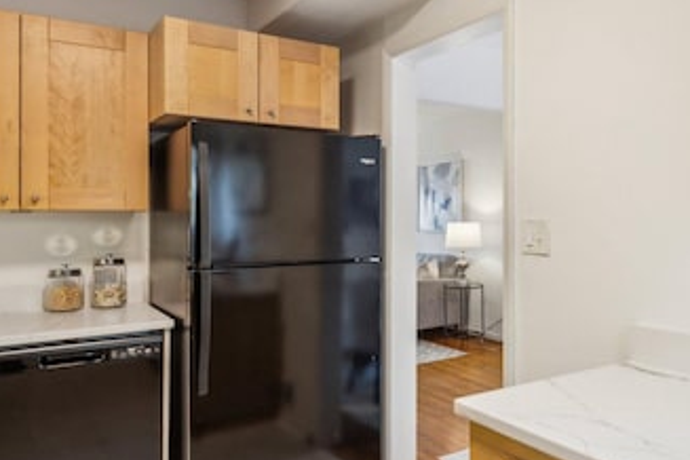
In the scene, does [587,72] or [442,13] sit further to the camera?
[442,13]

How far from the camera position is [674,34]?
143cm

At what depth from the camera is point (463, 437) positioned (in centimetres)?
343

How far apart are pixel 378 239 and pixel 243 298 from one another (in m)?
0.65

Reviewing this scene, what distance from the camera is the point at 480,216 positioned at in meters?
6.57

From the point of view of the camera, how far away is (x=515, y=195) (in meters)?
1.97

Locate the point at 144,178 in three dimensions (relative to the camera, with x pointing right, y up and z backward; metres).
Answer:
(-0.84, 0.23, -2.72)

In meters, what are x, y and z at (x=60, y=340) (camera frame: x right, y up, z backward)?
(-0.97, -0.38, -2.27)

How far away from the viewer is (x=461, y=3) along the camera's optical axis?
7.27 feet

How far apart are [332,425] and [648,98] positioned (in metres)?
1.84

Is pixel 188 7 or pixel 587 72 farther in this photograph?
pixel 188 7

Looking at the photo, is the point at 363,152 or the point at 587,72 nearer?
the point at 587,72

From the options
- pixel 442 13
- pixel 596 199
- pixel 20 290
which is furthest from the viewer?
pixel 20 290

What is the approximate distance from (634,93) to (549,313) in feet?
2.39

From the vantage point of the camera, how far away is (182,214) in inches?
93.1

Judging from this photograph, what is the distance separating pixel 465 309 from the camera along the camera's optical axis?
6457 millimetres

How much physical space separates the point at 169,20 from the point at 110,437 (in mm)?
1631

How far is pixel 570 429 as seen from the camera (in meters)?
1.09

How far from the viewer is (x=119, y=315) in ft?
8.58

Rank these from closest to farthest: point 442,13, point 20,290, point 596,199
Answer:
point 596,199 < point 442,13 < point 20,290

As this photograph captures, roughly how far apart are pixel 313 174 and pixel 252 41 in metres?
0.66

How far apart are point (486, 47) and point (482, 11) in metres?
2.17

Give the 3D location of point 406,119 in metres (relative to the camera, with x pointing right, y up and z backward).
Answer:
(0.30, 0.52, -2.72)
